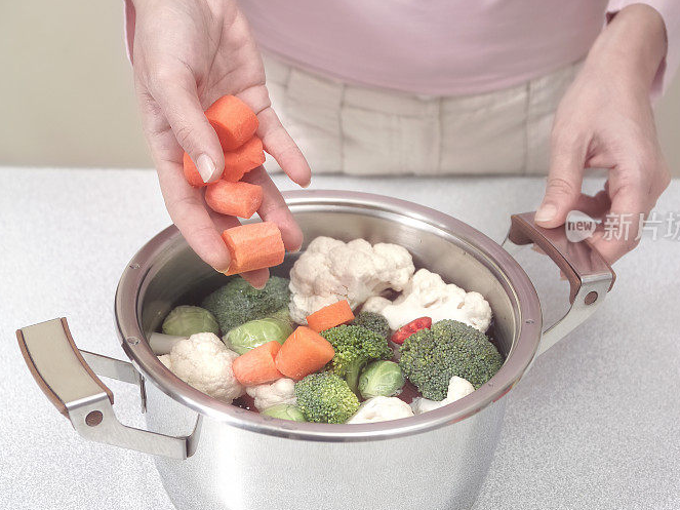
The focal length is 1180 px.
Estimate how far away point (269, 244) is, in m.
0.656
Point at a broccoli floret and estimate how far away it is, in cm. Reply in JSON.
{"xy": [448, 357], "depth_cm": 65.0}
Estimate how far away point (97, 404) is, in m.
0.553
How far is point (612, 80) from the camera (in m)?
0.782
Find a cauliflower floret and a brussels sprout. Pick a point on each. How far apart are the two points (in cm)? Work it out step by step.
Cauliflower floret: pixel (346, 273), depth ≈ 70.3 cm
Brussels sprout: pixel (260, 331), depth ≈ 67.5 cm
Offset across the image ≈ 5.8 cm
Depth offset = 70.3 − 67.5 = 2.8 cm
Distance = √(offset across the image² + depth offset²) = √(5.8² + 2.8²) = 6.4 cm
